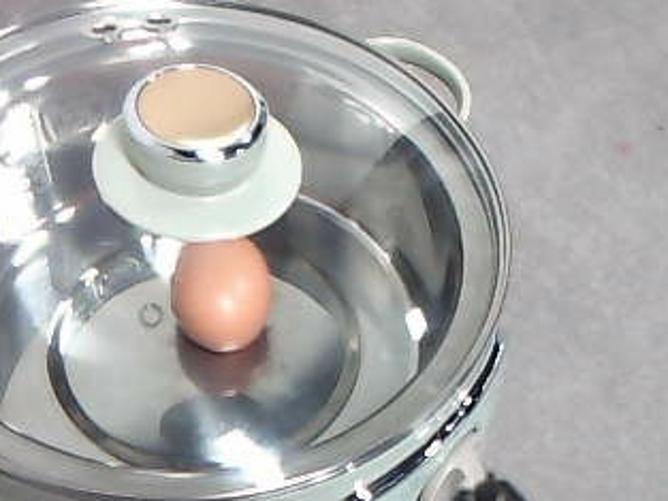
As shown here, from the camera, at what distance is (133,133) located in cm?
33.7

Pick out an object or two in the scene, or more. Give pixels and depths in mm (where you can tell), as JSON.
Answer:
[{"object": "lid", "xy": [176, 244]}, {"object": "egg", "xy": [220, 293], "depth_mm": 452}]

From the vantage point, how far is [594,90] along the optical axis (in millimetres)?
652

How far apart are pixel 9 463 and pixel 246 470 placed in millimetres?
73

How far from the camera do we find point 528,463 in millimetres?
474

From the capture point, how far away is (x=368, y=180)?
1.524 feet

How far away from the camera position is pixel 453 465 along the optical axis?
1.207 ft

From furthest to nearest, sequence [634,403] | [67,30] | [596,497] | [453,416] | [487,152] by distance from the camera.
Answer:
1. [487,152]
2. [634,403]
3. [596,497]
4. [67,30]
5. [453,416]

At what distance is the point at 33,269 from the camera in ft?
1.49

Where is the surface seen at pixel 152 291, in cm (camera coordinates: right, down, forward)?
(-9.0, 2.1, 50.8)

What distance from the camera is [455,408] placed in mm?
355

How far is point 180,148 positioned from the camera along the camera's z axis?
33.3 cm

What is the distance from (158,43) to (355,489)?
21.9 cm

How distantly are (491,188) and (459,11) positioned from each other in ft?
1.03

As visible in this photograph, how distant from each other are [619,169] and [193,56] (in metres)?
0.29

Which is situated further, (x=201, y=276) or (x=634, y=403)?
(x=634, y=403)

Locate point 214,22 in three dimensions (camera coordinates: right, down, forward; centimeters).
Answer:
(-5.1, -10.0, 45.0)

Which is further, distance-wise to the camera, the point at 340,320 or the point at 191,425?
the point at 340,320
